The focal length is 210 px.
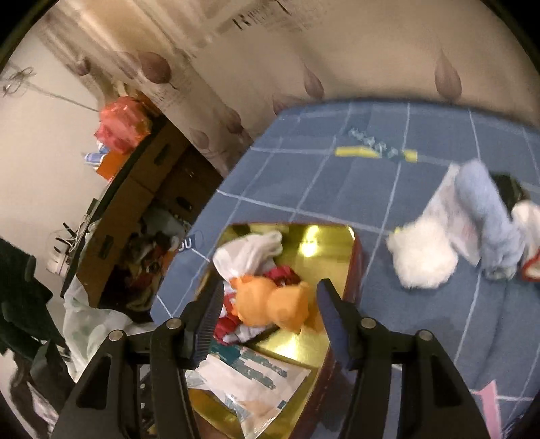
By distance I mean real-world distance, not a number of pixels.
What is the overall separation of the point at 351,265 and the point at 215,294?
112mm

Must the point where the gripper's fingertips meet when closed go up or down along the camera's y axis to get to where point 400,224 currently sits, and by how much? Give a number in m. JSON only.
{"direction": "up", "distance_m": 0.042}

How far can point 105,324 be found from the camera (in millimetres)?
591

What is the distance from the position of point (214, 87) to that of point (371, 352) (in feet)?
1.97

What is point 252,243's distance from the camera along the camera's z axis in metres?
0.23

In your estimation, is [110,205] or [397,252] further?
[110,205]

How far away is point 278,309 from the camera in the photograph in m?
0.17

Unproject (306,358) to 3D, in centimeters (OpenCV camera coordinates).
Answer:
(3.8, 13.1, 17.9)

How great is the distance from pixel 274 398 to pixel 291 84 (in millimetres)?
560

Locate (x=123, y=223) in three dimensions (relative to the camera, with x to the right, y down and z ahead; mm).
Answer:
(-545, -24, 640)

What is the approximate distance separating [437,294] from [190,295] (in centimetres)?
34.4

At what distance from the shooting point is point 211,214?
39.4 centimetres

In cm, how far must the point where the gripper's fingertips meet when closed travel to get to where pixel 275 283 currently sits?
9.0

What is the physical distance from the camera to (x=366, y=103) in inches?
12.94

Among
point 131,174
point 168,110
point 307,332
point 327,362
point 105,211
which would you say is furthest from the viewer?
point 131,174

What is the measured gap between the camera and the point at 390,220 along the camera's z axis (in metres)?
0.21

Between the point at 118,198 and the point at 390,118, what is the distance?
32.86 inches

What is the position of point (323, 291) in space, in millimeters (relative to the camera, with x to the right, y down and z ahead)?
(28, 31, 100)

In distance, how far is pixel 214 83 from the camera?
1.427 feet

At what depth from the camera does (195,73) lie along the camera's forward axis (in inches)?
18.77

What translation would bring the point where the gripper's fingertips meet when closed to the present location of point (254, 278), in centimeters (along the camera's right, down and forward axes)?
(-1.5, 1.0, 6.7)

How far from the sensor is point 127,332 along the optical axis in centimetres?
65.3

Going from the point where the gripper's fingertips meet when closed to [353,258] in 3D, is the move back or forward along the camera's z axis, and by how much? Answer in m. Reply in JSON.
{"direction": "forward", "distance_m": 0.036}

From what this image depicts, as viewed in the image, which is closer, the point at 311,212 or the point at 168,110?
the point at 311,212

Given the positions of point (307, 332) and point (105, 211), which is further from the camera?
point (105, 211)

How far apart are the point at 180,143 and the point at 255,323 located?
78.2 centimetres

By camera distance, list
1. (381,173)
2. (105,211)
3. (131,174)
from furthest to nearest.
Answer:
(131,174), (105,211), (381,173)
